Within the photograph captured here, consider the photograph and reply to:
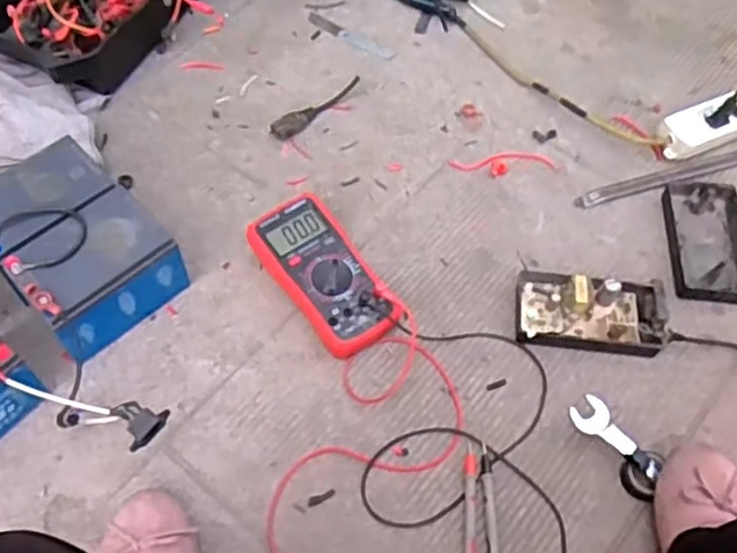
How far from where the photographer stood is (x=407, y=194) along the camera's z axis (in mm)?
923

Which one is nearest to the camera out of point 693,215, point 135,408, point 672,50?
point 135,408

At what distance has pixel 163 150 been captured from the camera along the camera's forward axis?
949 millimetres

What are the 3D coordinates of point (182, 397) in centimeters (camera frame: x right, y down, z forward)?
(-19.5, 12.6, 77.1)

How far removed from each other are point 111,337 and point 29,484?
169 mm

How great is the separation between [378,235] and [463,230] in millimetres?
100

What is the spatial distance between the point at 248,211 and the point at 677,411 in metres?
0.52

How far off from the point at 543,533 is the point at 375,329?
10.00 inches

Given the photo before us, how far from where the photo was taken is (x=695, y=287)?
2.781 feet

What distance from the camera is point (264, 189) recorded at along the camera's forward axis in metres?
0.92

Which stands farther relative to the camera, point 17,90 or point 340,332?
point 17,90

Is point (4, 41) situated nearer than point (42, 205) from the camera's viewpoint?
No

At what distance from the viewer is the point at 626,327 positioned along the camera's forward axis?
797 millimetres

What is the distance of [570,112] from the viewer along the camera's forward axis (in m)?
0.98

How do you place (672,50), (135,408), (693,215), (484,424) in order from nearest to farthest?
(135,408) < (484,424) < (693,215) < (672,50)

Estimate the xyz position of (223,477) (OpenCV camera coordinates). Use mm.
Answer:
(-143, 198, 729)

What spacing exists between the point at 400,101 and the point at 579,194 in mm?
263

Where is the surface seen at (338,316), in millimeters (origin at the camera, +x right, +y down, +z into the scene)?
(-32, 42, 786)

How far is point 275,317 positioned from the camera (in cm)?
82.2

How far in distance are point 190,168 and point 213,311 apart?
8.42 inches

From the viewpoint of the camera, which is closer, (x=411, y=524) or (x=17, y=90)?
(x=411, y=524)

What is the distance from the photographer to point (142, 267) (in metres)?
0.77

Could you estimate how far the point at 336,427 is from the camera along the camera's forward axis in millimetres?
760
